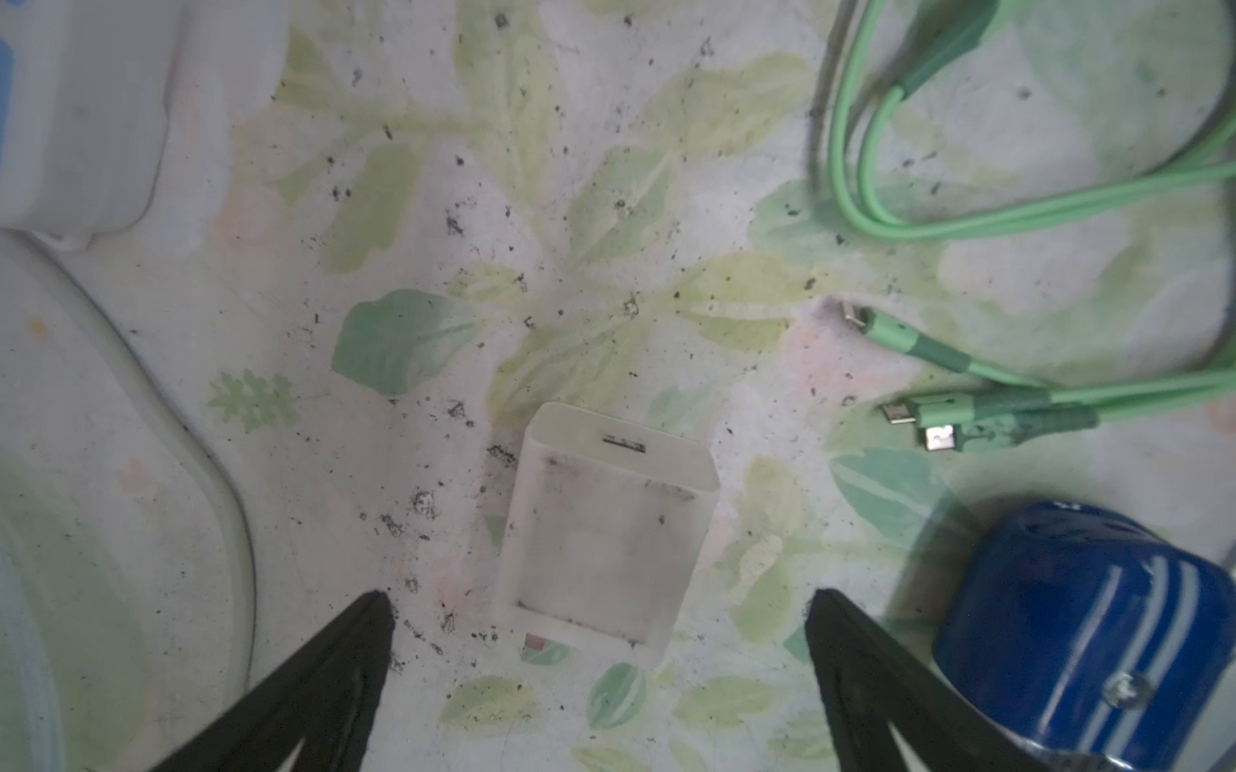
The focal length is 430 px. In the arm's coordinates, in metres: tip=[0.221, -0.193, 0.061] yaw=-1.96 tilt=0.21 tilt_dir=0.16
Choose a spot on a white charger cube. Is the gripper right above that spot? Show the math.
White charger cube: at (615, 494)
Going straight down, the gripper lands at: (614, 551)
Error right in the image ~ 0.000 m
Error up in the image ~ 0.015 m
Image right, in the arm's axes = (cos(yaw), sin(yaw)) = (cos(-1.96), sin(-1.96)) = (-0.379, -0.925)
Image up, in the arm's axes = (-sin(yaw), cos(yaw)) = (0.925, -0.379)
Move = error right * image right + error up * image up = 0.000 * (-0.379, -0.925) + 0.015 * (0.925, -0.379) = (0.014, -0.006) m
New position = tip + move = (0.221, -0.193) + (0.014, -0.006) = (0.235, -0.199) m
Distance to move = sqrt(0.014**2 + (-0.006)**2) = 0.015 m
Lined up (within 0.02 m)? 0.015 < 0.02, so yes
